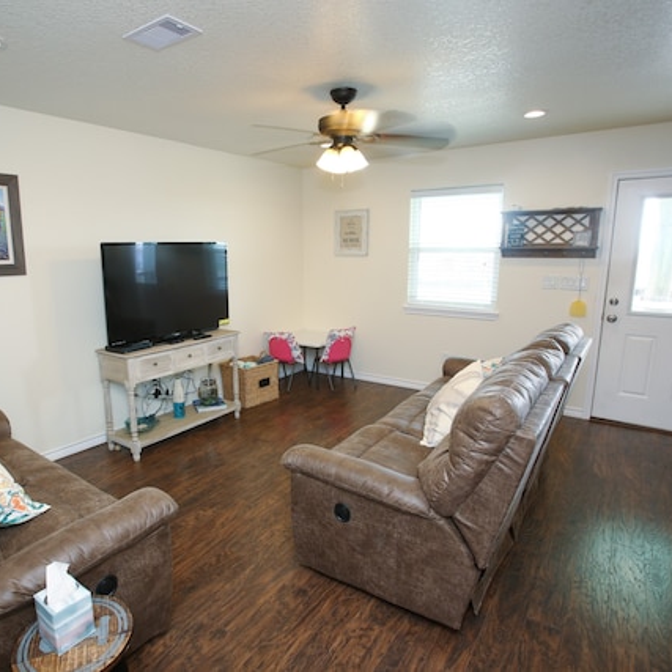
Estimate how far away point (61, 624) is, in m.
1.28
